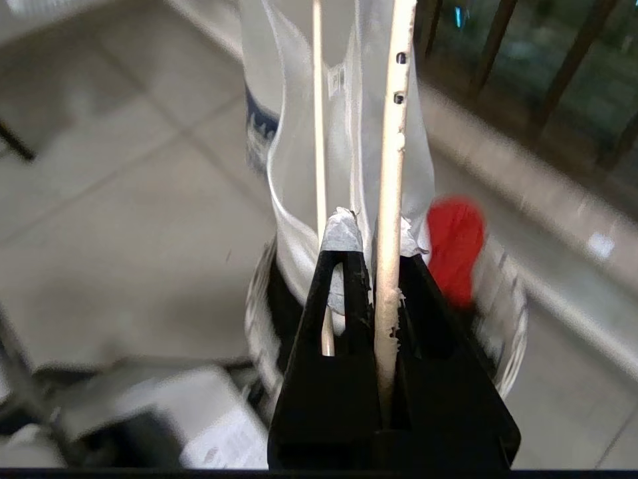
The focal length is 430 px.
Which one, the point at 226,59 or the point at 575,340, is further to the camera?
the point at 226,59

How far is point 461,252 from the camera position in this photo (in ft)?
1.814

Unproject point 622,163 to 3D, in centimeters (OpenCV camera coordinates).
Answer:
(46.1, -11.6, 63.4)

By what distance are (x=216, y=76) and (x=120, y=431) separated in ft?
3.025

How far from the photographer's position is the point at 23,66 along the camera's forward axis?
128.8 centimetres

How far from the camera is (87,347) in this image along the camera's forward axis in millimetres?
899

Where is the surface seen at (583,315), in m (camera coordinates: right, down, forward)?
(0.470, 0.134, 0.743)

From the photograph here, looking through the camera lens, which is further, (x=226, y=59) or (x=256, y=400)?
(x=226, y=59)

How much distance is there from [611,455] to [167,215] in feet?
3.212

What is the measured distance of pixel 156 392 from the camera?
59.9 centimetres

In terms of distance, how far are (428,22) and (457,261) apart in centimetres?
49.5

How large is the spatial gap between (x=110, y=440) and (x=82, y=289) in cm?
47.5

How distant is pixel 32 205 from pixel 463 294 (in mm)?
1036

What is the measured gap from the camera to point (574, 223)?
649mm

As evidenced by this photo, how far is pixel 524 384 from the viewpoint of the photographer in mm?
745

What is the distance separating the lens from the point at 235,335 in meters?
0.870

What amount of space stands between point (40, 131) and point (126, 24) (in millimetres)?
427

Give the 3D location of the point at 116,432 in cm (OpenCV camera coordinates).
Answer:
(-27.0, 25.8, 57.6)

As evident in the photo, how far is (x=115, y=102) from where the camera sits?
46.44 inches

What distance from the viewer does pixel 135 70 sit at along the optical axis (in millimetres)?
1227

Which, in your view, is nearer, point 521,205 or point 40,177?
point 521,205
